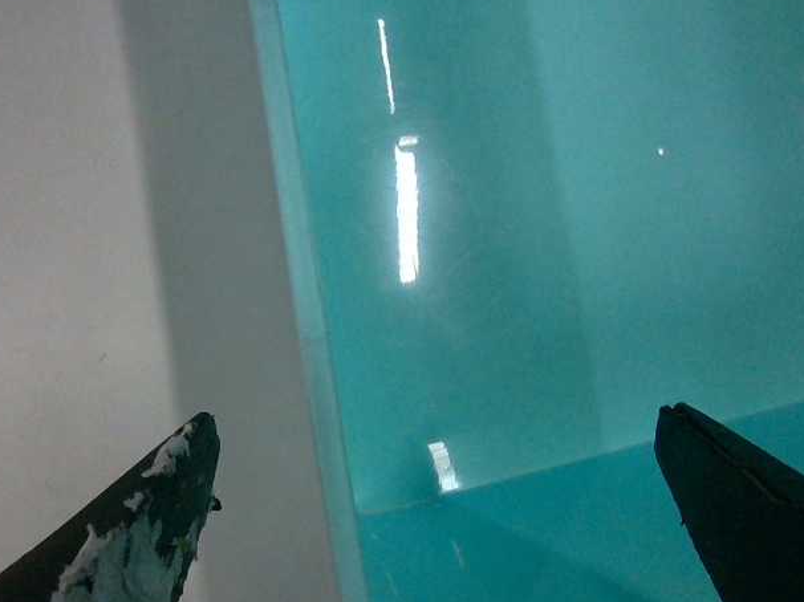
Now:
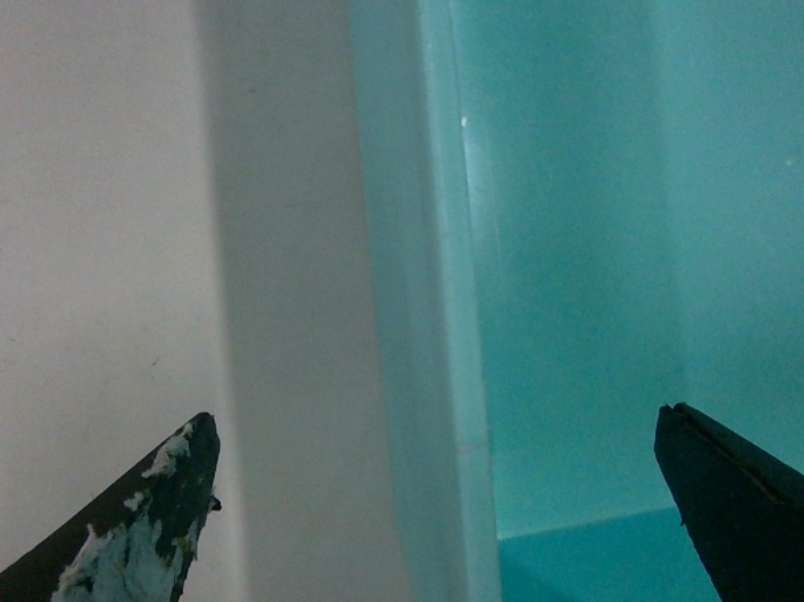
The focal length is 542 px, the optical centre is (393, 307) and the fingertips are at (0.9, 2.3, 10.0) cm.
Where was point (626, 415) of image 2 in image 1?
[540, 381]
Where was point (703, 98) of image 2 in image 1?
[581, 94]
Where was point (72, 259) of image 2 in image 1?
[17, 269]
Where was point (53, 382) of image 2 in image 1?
[5, 381]
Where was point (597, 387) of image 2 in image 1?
[514, 360]
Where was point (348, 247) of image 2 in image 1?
[272, 245]
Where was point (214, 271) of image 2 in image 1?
[152, 275]
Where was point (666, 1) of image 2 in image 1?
[541, 10]
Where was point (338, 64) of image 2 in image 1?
[255, 84]
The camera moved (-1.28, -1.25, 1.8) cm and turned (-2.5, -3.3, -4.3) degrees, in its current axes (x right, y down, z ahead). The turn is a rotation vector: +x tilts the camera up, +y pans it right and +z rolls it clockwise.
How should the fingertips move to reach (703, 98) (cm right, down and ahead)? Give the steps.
Match in image 1: (581, 94)
Lens distortion: small
Corrected for the turn = (581, 94) rotated by (2.5, 3.3, 4.3) degrees = (638, 78)
Disparity in x = 638 - 703 = -65 px
Pixels from centre = 638 - 393 = 245 px
Depth = (focal length * move right - pixels from centre * move ahead) / disparity = (542 * (-1.28) - 245 * 1.8) / (-65) = (-693.76 - 441) / (-65) = -1134.76 / (-65) = 17.5 cm
Right of the camera = (x - centre x) * depth / focal length = (703 - 393) * 17.5 / 542 = 10.0 cm
Down from the camera = (y - centre y) * depth / focal length = (98 - 307) * 17.5 / 542 = -6.7 cm
From the fingertips = (right, down, depth) - fingertips = (10.0, -6.7, 17.5) - (0.9, 2.3, 10.0) = (9.1, -9.0, 7.5) cm
If I closed now, would that point be between the fingertips? no
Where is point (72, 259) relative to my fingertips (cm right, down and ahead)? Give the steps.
Match in image 1: (17, 269)
Lens distortion: small
Corrected for the turn = (17, 269) rotated by (2.5, 3.3, 4.3) degrees = (64, 221)
Disparity in y = 221 - 259 = -38 px
Pixels from centre = 221 - 307 = -86 px
Depth = (focal length * move down - pixels from centre * move ahead) / disparity = (542 * (-1.25) - (-86) * 1.8) / (-38) = (-677.5 - (-154.8)) / (-38) = -522.7 / (-38) = 13.8 cm
Right of the camera = (x - centre x) * depth / focal length = (72 - 393) * 13.8 / 542 = -8.2 cm
Down from the camera = (y - centre y) * depth / focal length = (259 - 307) * 13.8 / 542 = -1.2 cm
From the fingertips = (right, down, depth) - fingertips = (-8.2, -1.2, 13.8) - (0.9, 2.3, 10.0) = (-9.1, -3.5, 3.8) cm
If I closed now, would that point be between the fingertips? no
